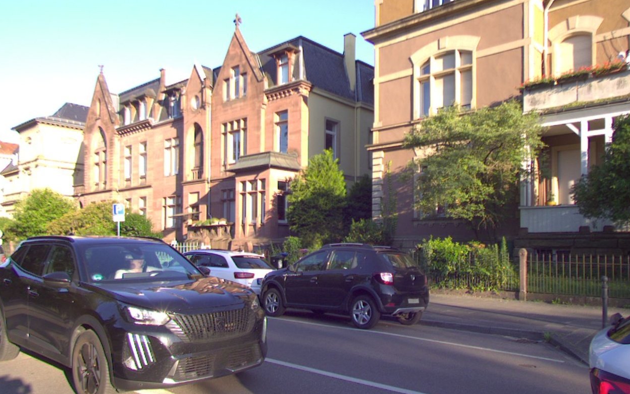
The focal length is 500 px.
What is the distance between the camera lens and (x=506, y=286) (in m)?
13.5

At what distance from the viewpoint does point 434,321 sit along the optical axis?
34.0 ft

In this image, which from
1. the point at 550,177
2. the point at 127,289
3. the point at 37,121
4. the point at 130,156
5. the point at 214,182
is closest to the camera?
the point at 127,289

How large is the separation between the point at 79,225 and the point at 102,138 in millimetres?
11604

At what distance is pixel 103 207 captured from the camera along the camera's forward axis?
35101mm

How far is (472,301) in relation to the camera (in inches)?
527

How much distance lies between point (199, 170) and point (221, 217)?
387 centimetres

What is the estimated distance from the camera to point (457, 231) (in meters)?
19.5

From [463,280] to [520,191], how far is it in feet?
17.3

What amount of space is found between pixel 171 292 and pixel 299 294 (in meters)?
6.15

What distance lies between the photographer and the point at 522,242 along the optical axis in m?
16.9

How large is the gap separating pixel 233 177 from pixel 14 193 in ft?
130

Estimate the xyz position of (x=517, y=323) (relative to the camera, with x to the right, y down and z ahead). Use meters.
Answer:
(4.10, 2.47, 9.89)

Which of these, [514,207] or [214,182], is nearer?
[514,207]

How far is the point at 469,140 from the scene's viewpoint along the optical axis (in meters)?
16.4

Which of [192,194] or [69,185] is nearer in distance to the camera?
[192,194]

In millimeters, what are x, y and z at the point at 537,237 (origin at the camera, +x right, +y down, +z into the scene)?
(7500, 1314, 16688)

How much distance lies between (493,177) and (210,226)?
56.4 feet

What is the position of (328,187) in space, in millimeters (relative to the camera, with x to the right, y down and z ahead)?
(637, -395, 23692)

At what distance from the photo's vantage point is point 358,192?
1041 inches

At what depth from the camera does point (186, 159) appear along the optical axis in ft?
112

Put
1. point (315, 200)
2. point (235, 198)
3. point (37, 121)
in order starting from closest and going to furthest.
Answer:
point (315, 200)
point (235, 198)
point (37, 121)

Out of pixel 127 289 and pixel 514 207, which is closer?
pixel 127 289
